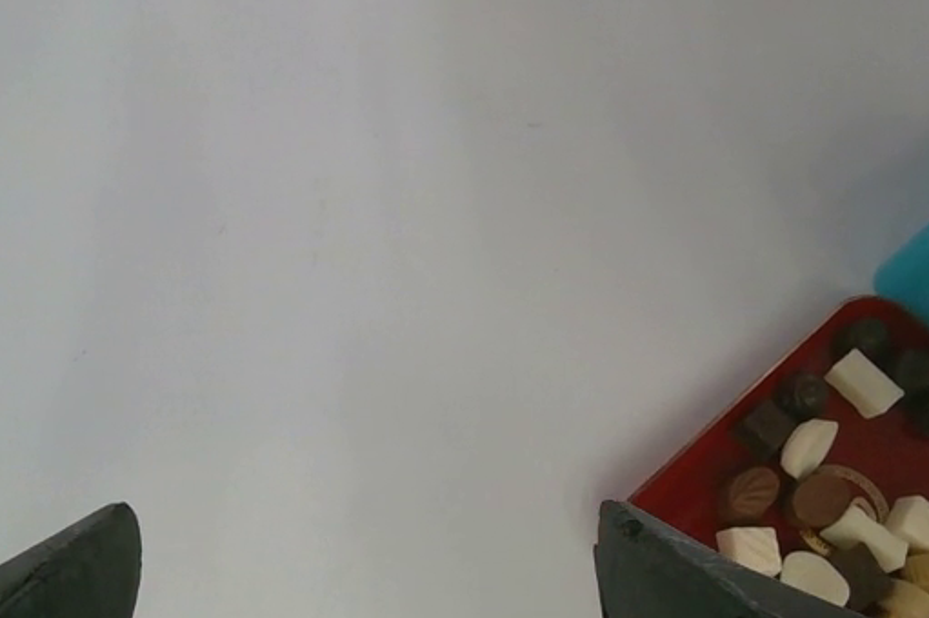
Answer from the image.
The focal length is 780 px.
Query: Is the red tray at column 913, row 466 leftward or rightward of the gripper? Answer in JSON.
Result: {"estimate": "right"}
Query: How far from the tips of my gripper is the chocolate at column 748, row 495? In cm, please. Answer in JSON.
Result: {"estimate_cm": 32.7}
Query: how much further forward from the jaw tips to the red tray
In cm, please. Answer in JSON.
Result: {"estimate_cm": 17.6}
